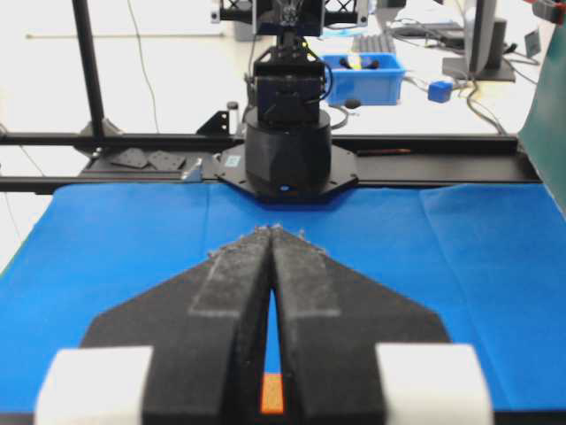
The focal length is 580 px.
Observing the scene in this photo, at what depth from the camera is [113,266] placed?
63.9cm

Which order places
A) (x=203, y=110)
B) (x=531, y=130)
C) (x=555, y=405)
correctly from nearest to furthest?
1. (x=555, y=405)
2. (x=531, y=130)
3. (x=203, y=110)

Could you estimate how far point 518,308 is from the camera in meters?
0.591

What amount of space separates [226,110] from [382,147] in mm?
259

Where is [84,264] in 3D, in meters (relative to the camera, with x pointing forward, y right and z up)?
(0.641, -0.218, -0.049)

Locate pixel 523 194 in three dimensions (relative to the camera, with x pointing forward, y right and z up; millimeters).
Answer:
(801, 340, 37)

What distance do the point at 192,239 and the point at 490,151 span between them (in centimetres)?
51.8

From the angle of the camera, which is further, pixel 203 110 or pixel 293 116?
pixel 203 110

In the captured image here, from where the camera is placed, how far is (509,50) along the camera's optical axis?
205.6 cm

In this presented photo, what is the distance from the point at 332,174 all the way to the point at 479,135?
0.975 feet

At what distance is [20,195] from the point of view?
82.4 cm

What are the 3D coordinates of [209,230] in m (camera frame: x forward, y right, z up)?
(0.705, -0.086, -0.012)

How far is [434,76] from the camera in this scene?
1.889 metres

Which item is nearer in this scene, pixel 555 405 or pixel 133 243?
pixel 555 405

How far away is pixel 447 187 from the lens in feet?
2.682

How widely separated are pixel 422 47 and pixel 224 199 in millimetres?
1674

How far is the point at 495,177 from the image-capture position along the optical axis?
2.777 ft

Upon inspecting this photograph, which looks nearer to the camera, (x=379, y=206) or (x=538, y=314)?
(x=538, y=314)

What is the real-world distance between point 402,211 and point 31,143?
0.595 m

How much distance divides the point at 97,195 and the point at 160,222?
116 mm

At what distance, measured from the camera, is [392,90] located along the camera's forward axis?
172.7 cm

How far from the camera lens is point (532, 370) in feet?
1.695

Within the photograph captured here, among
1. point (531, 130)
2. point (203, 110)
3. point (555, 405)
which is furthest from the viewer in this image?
point (203, 110)
